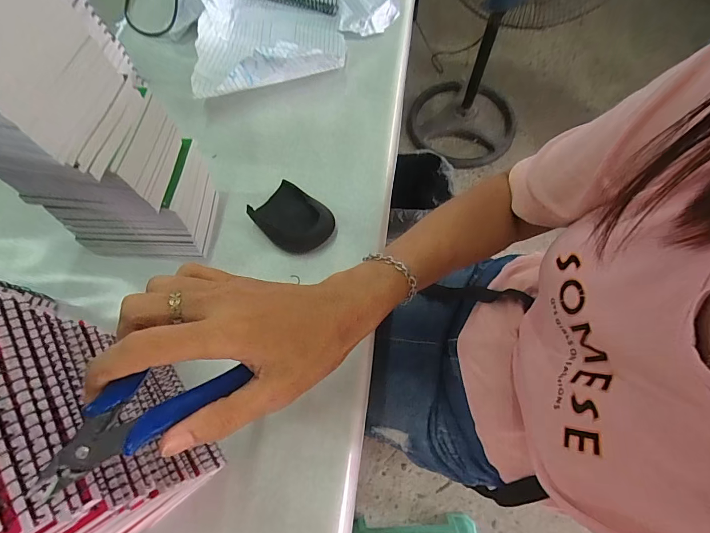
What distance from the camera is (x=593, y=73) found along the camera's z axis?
4.488ft

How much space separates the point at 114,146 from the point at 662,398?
0.394 metres

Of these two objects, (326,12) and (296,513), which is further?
(326,12)

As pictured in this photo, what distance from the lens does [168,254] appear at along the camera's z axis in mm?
427

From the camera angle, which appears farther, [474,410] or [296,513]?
[474,410]

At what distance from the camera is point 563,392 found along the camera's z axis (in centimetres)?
27.6

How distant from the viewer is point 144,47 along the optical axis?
54.2 cm

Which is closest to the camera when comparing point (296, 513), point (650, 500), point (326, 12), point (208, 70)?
point (650, 500)

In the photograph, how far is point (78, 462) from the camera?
164mm

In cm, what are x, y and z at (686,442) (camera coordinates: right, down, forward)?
(16.8, 8.9, 19.4)

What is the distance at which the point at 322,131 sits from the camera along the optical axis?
48.0cm

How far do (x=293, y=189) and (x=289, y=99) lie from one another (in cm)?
14.4

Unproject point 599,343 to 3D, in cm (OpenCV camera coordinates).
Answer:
(16.6, 5.2, 25.9)

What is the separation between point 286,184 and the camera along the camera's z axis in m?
0.429

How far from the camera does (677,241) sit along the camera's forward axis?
7.97 inches

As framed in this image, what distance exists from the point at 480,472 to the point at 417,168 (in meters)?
0.741

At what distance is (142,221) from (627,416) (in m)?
0.421

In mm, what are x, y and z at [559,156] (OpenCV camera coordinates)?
(164, -88, 307)

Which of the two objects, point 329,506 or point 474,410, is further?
point 474,410

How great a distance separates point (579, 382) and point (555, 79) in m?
1.418

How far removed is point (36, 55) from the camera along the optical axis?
8.84 inches

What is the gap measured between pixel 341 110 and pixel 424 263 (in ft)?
0.923

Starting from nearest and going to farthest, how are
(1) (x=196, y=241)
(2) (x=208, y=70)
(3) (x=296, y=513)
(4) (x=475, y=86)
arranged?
(3) (x=296, y=513)
(1) (x=196, y=241)
(2) (x=208, y=70)
(4) (x=475, y=86)
